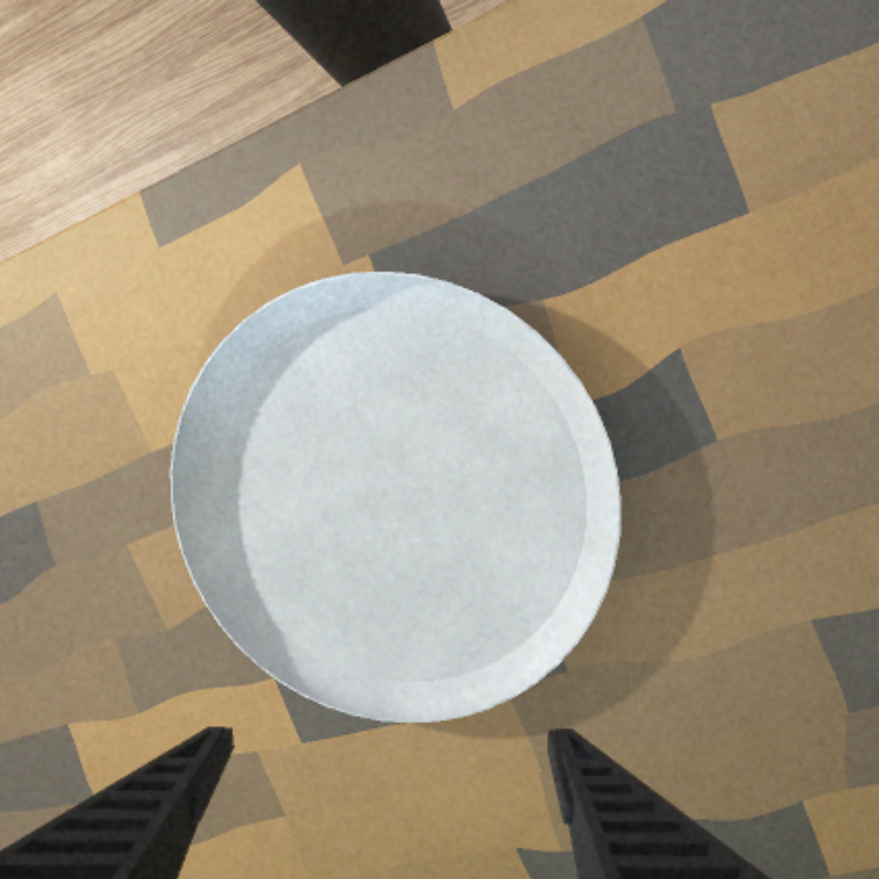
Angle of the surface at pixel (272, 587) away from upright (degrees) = 90
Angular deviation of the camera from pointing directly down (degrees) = 15
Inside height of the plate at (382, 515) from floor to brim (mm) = 14
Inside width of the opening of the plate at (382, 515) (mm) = 208
